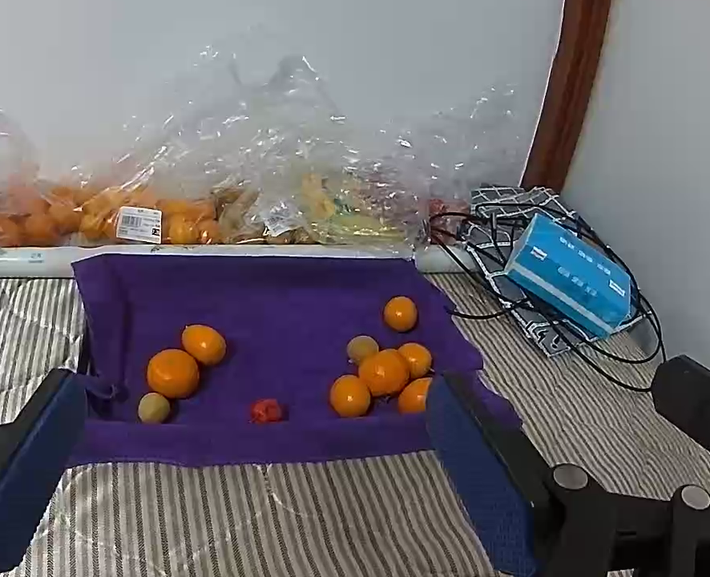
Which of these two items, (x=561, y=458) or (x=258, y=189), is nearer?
(x=561, y=458)

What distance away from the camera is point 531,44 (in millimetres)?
676

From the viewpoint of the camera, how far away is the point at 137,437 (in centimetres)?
30.9

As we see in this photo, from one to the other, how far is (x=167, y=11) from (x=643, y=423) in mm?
702

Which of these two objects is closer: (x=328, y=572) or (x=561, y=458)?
(x=328, y=572)

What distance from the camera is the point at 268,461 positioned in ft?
1.155

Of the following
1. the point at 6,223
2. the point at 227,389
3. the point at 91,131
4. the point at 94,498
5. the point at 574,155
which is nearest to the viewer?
the point at 94,498

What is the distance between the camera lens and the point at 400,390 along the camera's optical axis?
41.1 cm

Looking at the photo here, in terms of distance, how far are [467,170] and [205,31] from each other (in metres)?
0.399

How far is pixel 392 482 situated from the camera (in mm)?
366

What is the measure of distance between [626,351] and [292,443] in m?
0.449

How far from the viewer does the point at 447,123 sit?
2.100ft

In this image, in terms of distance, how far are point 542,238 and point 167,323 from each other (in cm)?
42.2

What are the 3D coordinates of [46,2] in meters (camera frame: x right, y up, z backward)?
(-0.328, 0.316, -0.395)

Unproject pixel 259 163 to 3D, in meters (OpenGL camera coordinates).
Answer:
(-0.110, 0.146, -0.554)

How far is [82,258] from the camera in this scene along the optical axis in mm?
438

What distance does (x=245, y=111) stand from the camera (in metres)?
0.541

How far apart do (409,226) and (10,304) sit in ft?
1.416

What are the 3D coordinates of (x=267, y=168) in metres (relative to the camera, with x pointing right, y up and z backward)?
(-0.101, 0.140, -0.556)

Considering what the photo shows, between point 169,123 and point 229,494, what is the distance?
0.392 metres

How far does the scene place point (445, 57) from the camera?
2.087 feet

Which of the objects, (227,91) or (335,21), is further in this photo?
(335,21)

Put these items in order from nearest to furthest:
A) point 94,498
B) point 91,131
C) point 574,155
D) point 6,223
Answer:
point 94,498 < point 6,223 < point 91,131 < point 574,155
